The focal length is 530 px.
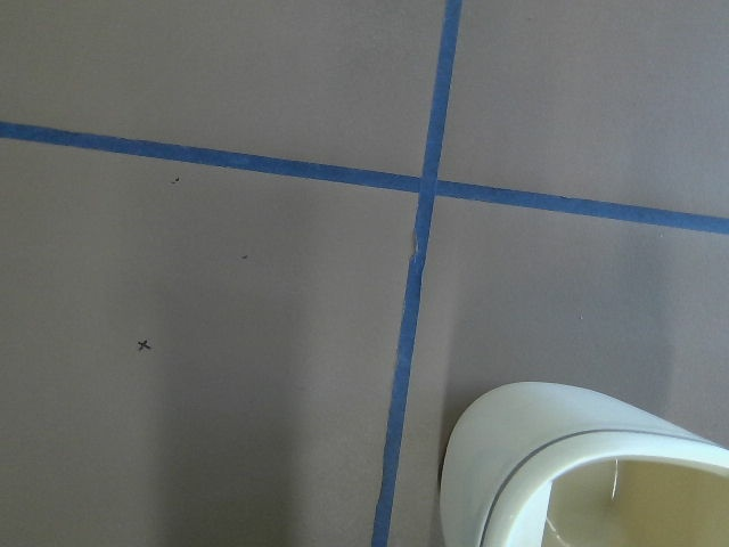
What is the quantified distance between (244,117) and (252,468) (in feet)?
0.742

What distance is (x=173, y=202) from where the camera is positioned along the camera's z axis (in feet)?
1.104

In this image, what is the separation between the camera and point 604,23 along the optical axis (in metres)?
0.339

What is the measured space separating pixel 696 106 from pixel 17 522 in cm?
51.8

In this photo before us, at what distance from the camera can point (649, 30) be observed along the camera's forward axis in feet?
1.114

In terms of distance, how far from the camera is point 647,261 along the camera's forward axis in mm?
343

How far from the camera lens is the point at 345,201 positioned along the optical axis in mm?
338

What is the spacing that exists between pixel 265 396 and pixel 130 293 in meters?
0.109

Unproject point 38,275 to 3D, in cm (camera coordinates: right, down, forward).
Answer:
(-21.0, 0.2, 33.6)

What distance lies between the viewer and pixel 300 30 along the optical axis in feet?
1.101

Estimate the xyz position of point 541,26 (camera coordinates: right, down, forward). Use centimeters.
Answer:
(11.3, -15.8, 33.8)

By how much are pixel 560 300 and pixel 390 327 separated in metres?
0.112

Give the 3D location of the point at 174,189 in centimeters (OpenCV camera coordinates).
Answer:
(-12.2, -5.2, 33.6)

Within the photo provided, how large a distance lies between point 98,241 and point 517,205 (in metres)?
0.270

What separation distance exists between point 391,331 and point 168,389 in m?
0.149

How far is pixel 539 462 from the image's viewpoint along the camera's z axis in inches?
8.54

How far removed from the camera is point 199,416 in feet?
1.116

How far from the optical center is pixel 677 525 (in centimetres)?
30.4
